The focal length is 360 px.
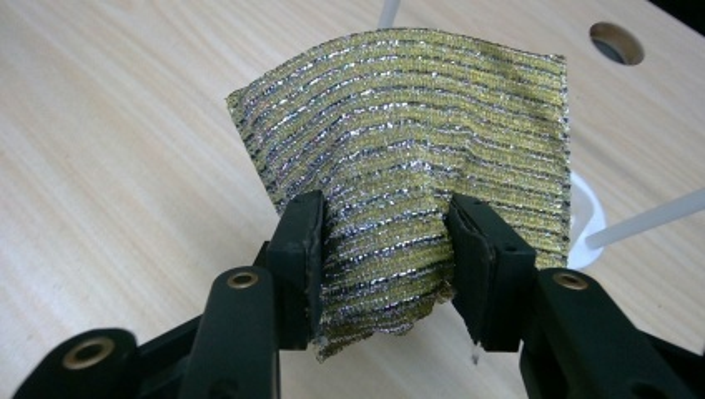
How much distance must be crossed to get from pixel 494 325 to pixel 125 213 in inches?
7.11

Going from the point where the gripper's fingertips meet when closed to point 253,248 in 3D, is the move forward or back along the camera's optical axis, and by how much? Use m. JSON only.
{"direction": "forward", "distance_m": 0.072}

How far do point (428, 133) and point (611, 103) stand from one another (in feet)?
0.852

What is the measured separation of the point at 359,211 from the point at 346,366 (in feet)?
0.357

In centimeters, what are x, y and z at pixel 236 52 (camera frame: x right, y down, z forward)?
(-7.5, -9.6, 23.6)

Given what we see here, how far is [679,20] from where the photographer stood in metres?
0.353

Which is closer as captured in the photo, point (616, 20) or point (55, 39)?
point (55, 39)

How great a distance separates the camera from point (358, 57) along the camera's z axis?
0.098 meters

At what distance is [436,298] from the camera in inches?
3.50

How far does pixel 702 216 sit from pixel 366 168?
27.8 centimetres

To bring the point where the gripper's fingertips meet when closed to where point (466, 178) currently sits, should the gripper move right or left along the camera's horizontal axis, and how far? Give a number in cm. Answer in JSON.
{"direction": "right", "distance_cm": 2.3}

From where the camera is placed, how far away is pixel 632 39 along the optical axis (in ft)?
1.041

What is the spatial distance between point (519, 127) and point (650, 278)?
0.602 ft

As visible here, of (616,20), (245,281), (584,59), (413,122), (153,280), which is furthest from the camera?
(616,20)

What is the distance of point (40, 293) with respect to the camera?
0.161 m

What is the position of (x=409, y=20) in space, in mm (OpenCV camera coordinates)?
(45, -137, 277)

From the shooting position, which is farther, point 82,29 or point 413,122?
point 82,29

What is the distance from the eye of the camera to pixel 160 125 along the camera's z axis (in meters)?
0.206

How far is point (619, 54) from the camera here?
31.7 cm

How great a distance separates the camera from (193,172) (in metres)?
0.197

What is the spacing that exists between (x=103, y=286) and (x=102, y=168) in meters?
0.064

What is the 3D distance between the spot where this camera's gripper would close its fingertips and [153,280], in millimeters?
122

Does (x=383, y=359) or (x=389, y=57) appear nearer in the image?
(x=389, y=57)

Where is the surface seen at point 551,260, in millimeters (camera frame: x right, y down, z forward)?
(57, 18, 103)

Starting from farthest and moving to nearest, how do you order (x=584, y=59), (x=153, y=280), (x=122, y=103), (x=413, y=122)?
1. (x=584, y=59)
2. (x=122, y=103)
3. (x=153, y=280)
4. (x=413, y=122)

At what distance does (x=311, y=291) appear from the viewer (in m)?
0.077

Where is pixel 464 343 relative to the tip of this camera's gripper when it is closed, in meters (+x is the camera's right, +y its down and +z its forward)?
(0.048, 0.066, 0.069)
